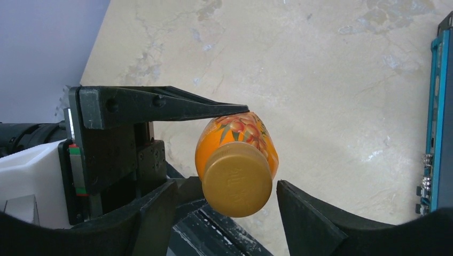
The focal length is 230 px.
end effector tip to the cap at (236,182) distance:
2.3 centimetres
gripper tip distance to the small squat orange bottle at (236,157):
3.2 centimetres
